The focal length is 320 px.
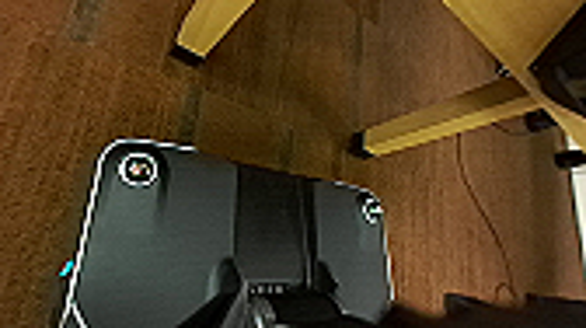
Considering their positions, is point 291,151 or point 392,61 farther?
point 392,61

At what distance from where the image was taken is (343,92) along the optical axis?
1.252m

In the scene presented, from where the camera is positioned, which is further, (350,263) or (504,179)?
(504,179)

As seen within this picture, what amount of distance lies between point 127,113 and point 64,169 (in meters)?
0.184

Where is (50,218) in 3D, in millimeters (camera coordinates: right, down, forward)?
(-494, 110, 645)

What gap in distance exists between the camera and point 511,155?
209.2 centimetres

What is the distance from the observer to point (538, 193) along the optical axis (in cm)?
225.1

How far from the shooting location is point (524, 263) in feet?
6.364

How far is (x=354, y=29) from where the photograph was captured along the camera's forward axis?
1.374 meters

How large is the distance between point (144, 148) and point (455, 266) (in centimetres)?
149.8

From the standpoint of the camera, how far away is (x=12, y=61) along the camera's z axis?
2.177 ft

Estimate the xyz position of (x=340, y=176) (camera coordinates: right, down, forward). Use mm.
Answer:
(172, 45, 1159)

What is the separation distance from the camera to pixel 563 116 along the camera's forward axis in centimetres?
50.1

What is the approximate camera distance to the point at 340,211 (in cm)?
72.8

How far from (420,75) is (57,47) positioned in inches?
59.22

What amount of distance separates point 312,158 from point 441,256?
832 millimetres

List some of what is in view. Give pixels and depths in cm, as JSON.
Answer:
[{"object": "floor", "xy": [106, 82], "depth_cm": 75.4}]

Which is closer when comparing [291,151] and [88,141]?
[88,141]
